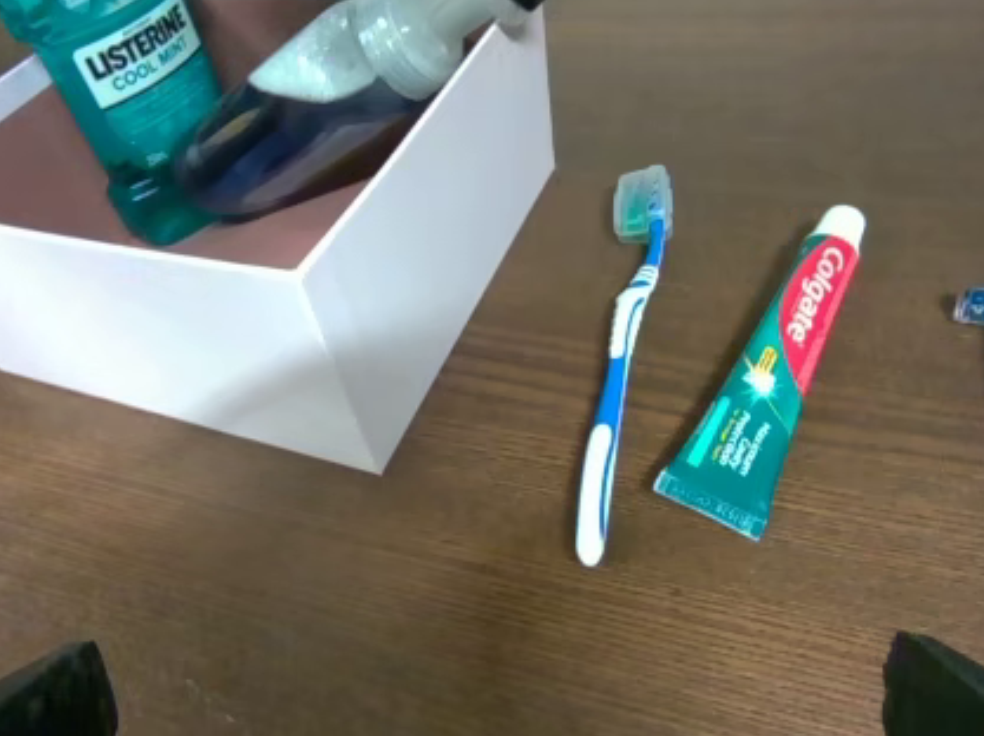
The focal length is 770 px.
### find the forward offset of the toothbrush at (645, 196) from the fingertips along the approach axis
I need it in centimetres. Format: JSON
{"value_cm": 26.1}

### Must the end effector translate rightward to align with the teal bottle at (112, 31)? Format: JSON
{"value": false}

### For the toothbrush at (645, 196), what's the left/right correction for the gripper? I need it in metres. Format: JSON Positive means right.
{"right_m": 0.069}

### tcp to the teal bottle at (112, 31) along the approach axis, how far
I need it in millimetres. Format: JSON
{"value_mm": 271}

